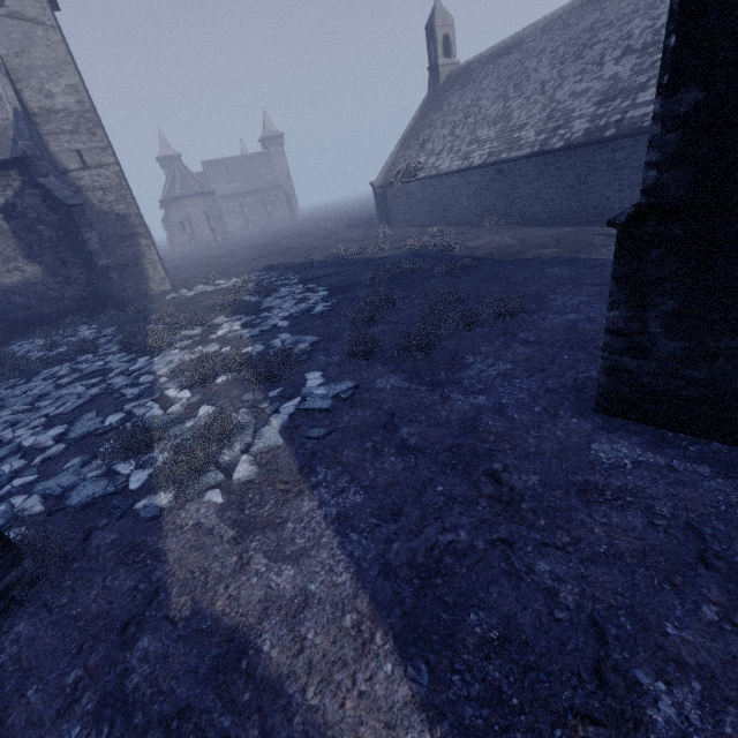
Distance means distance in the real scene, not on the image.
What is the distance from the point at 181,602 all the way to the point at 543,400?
15.2ft

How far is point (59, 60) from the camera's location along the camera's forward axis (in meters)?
16.7

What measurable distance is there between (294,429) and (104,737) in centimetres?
345

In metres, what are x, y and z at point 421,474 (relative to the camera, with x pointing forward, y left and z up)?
(4.14, -0.59, -1.18)

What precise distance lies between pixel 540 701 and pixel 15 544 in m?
4.81

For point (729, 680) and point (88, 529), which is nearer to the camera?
point (729, 680)

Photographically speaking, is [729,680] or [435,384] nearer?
[729,680]

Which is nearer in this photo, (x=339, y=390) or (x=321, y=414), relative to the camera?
(x=321, y=414)

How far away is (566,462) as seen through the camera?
387 cm

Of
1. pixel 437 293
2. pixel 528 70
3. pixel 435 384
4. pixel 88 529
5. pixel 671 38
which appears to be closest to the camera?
pixel 671 38

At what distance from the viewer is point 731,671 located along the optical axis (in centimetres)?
219

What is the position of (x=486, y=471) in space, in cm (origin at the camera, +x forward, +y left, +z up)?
(399, -127, -110)

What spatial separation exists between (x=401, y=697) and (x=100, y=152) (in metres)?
24.6

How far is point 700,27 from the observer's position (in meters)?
2.64

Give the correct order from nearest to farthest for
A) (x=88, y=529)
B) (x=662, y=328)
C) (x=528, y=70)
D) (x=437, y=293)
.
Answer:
(x=662, y=328), (x=88, y=529), (x=437, y=293), (x=528, y=70)

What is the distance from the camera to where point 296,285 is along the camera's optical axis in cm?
1474

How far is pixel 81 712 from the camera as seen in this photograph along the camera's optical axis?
2.68 meters

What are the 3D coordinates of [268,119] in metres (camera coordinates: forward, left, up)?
(70.69, 19.33, 47.82)

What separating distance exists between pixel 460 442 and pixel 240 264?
24.6 metres

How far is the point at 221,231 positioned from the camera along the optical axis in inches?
2309

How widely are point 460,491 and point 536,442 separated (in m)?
1.15

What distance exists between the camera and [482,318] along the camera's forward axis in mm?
7457

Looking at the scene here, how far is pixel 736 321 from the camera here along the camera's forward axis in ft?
10.5
